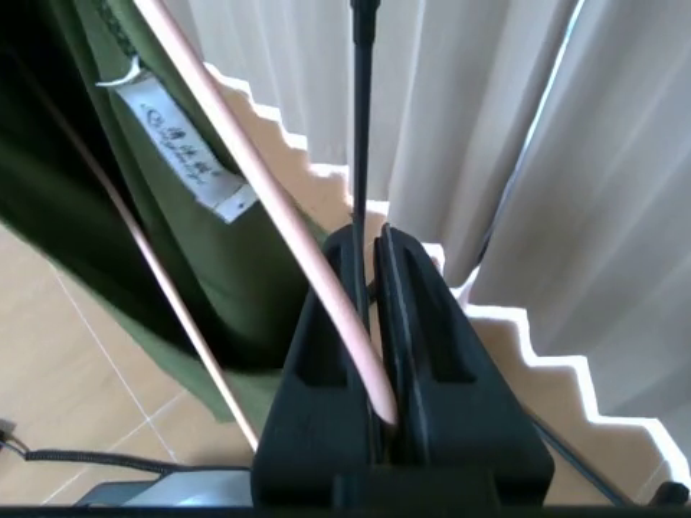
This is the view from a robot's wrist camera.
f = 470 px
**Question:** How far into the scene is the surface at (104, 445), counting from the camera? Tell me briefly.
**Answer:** About 1.019 meters from the camera.

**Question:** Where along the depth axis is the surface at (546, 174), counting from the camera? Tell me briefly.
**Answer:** Close to 0.708 meters.

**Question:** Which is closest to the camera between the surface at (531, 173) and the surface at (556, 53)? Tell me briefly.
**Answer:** the surface at (556, 53)

